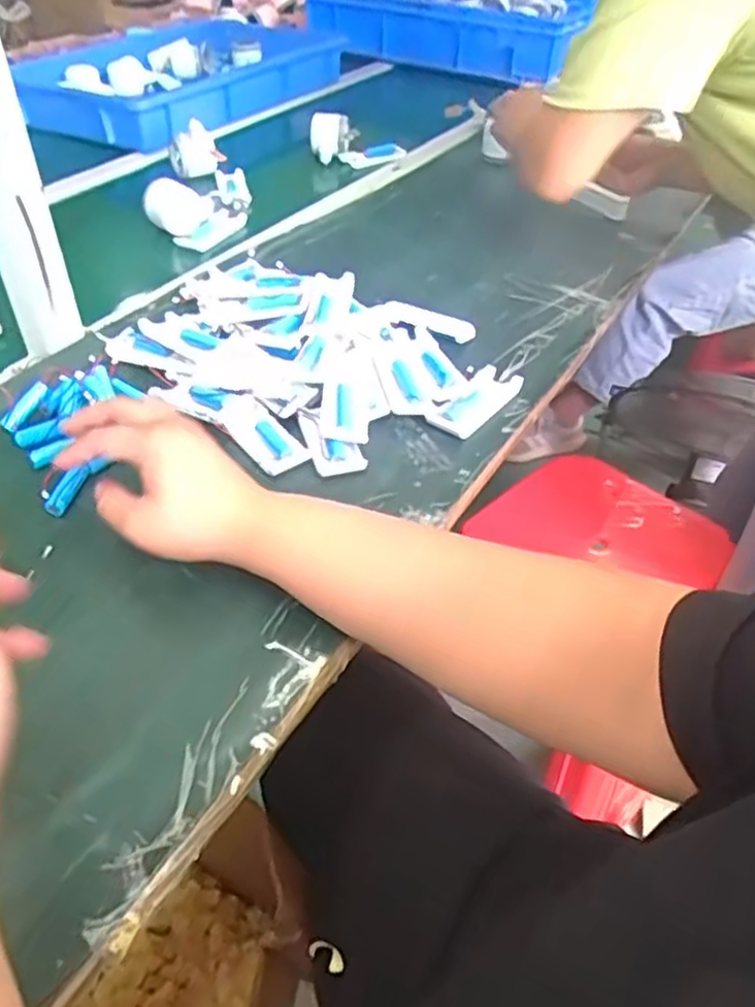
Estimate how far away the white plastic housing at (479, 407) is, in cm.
66.2
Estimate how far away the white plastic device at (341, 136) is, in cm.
115.6
